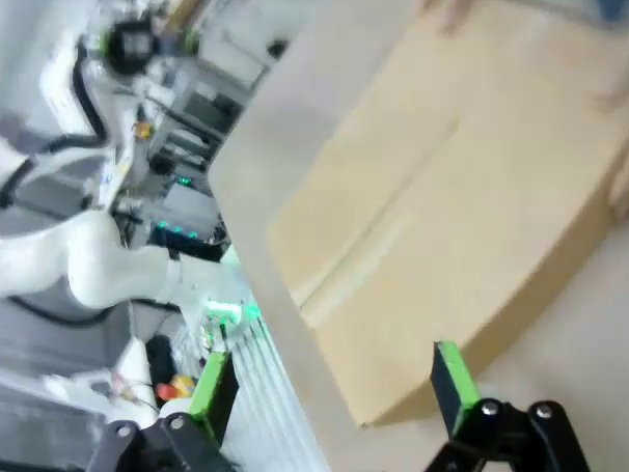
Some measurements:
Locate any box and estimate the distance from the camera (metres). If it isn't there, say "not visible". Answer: x=452, y=229, 0.258 m
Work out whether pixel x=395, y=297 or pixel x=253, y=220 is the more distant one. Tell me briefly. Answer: Farther: pixel x=253, y=220
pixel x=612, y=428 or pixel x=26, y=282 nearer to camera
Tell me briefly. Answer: Pixel x=612, y=428 is nearer the lens.
